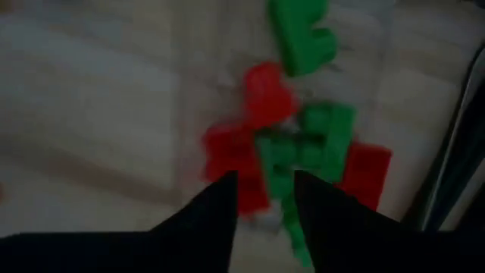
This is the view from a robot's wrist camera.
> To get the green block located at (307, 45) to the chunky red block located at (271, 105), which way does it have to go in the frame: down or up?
down
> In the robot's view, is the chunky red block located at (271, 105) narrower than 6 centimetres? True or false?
True
